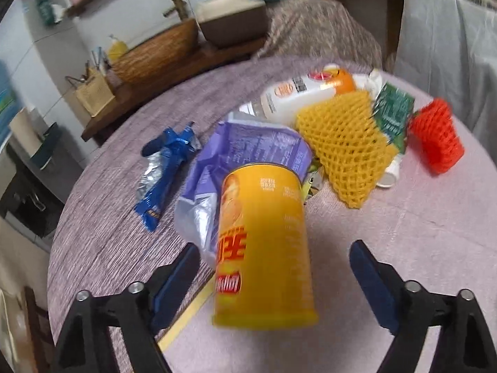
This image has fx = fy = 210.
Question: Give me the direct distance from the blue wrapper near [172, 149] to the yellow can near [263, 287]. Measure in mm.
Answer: about 210 mm

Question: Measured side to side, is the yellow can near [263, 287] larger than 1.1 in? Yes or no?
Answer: yes

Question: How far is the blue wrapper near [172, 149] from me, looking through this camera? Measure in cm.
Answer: about 24.3 cm

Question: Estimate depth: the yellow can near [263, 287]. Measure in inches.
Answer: about 4.1 in

